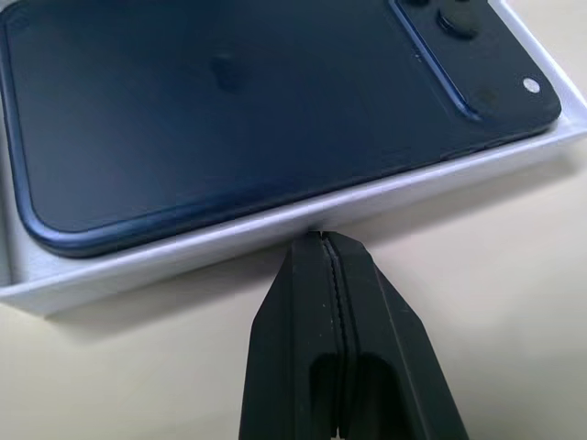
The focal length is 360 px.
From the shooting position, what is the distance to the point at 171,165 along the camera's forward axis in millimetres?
83

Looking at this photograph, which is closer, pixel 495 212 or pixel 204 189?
pixel 204 189

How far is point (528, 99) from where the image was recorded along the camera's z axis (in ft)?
0.371

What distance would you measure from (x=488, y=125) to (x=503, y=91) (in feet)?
0.054

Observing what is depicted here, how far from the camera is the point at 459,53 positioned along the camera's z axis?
11.6 cm

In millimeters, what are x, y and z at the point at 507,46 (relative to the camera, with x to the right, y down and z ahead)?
(74, -59, 122)

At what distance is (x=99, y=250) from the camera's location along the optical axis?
0.252ft

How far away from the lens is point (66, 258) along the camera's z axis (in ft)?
0.254

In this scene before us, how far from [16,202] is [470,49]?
13.5 cm

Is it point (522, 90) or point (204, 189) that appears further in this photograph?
point (522, 90)

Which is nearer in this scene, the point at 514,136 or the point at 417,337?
the point at 417,337

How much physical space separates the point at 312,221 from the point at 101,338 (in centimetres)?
6.2

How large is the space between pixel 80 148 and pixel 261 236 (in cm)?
4.7

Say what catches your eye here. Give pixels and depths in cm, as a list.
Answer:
- box [274,225]: 8.6 cm

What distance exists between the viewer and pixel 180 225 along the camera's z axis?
3.10 inches

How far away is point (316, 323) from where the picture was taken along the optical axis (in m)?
0.061

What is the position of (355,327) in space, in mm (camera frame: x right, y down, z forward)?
(11, 18, 60)

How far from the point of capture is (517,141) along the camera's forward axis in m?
0.112
